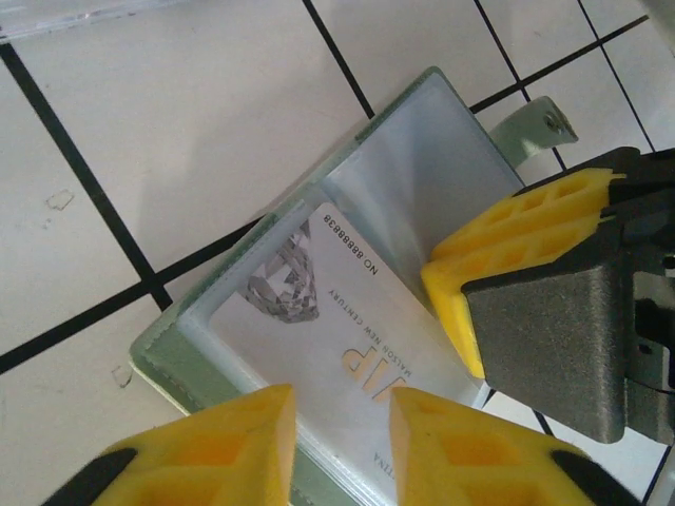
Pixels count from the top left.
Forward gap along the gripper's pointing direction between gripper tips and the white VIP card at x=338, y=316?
0.037 m
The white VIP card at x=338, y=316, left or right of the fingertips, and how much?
0.001 m left
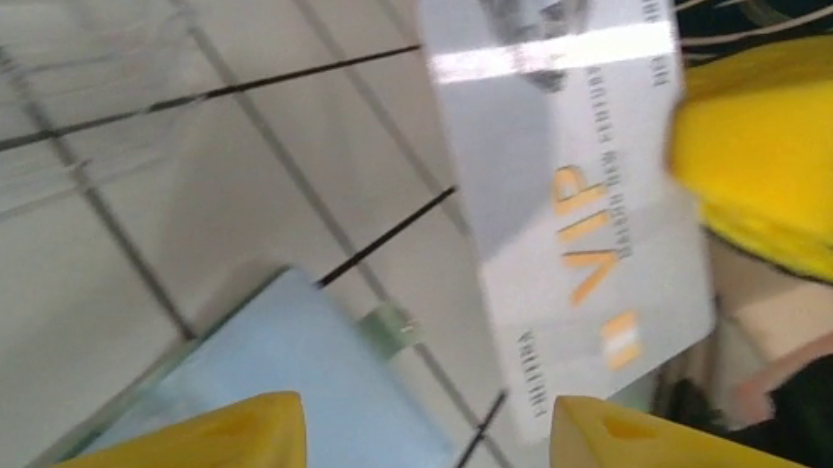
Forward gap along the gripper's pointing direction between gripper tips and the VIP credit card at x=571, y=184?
0.040 m
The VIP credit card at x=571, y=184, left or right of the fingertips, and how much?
0.027 m right
